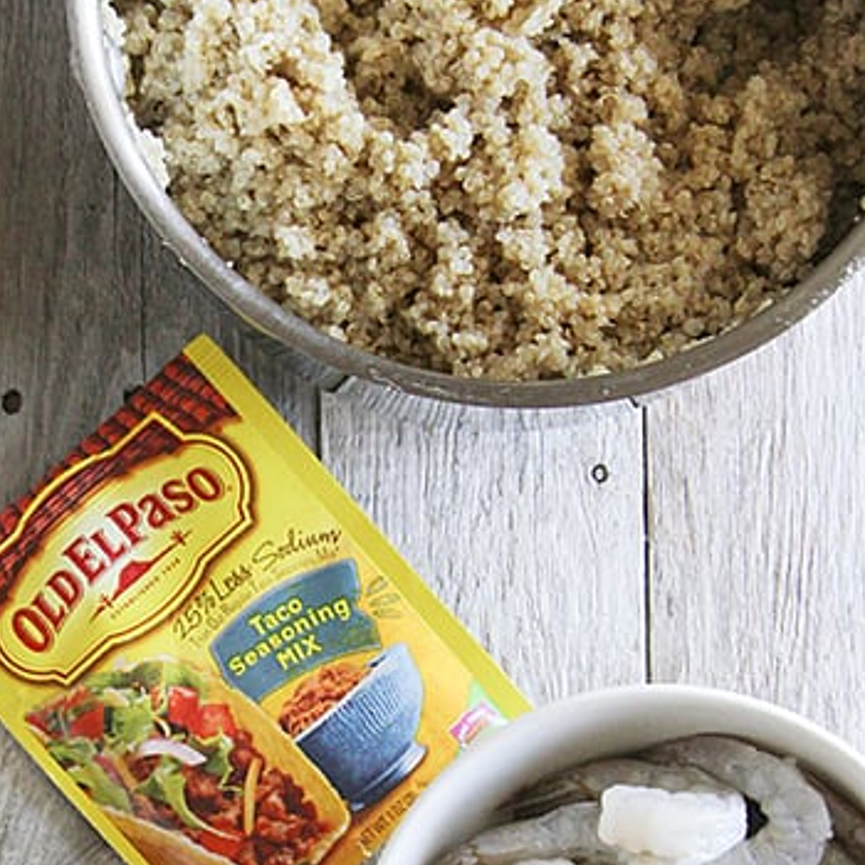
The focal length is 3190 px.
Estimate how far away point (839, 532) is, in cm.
83.9
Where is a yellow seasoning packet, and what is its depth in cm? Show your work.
Location: (213, 656)
Endpoints: (75, 453), (362, 858)
Apparent size = √((362 − 75)² + (858 − 453)²) = 496 px
Actual size ≈ 12.9 cm
Depth = focal length × actual size ÷ apparent size = 3190 × 12.9 ÷ 496 = 83.0 cm
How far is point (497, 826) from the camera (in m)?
0.772
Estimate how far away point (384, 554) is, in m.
0.827
